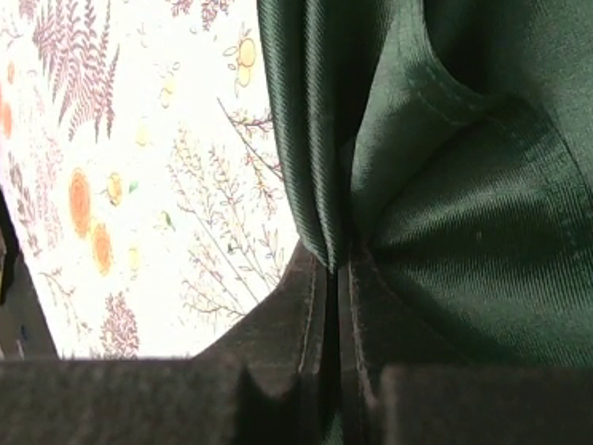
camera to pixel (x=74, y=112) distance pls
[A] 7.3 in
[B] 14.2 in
[B] 14.2 in
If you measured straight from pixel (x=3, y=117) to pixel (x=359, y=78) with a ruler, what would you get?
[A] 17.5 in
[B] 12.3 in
[A] 17.5 in
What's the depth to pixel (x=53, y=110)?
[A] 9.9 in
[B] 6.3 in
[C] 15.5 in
[C] 15.5 in
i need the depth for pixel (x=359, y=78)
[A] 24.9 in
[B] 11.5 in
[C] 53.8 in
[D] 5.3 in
[D] 5.3 in
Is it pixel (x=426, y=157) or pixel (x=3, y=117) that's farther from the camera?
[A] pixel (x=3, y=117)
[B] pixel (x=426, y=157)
[A] pixel (x=3, y=117)
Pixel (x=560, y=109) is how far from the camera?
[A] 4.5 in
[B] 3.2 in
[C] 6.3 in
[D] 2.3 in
[A] 4.5 in
